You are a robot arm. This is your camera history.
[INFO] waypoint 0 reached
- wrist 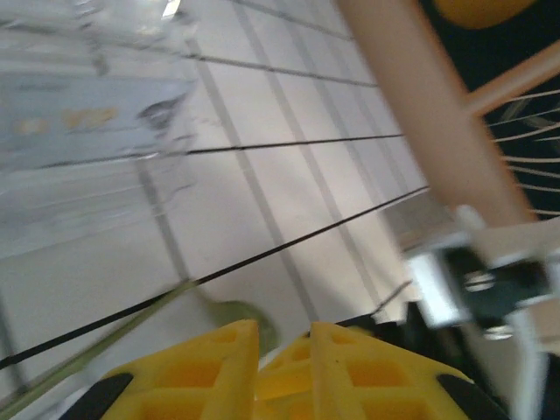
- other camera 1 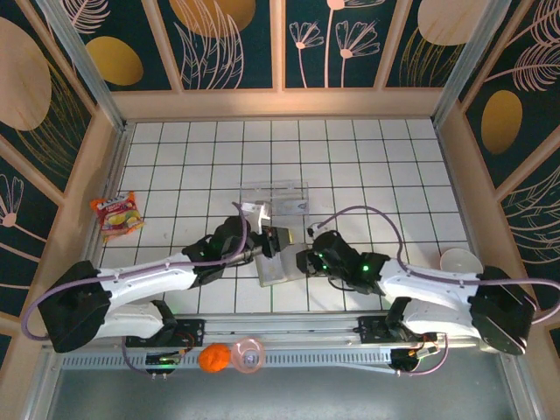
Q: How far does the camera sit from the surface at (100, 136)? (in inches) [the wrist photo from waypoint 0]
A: 7.5 inches
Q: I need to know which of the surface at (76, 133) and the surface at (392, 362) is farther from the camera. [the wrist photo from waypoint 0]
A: The surface at (76, 133)
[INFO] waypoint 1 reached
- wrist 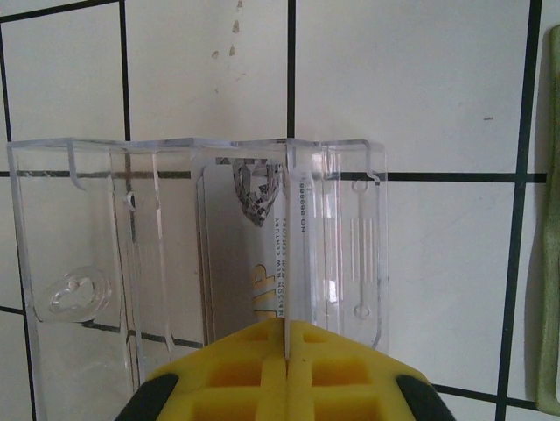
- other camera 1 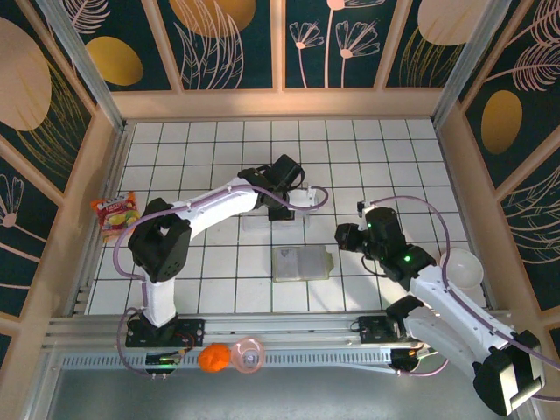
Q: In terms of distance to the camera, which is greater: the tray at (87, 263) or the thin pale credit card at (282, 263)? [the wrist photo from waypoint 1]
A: The tray
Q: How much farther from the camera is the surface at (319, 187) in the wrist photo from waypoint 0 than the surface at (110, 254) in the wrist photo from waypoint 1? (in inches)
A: 6.6 inches
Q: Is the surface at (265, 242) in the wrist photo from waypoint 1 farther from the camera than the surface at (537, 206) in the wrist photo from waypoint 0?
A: No
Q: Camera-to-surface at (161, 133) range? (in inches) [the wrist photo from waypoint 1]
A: 7.7 inches
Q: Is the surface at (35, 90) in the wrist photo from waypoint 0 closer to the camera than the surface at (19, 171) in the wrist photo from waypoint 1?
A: Yes
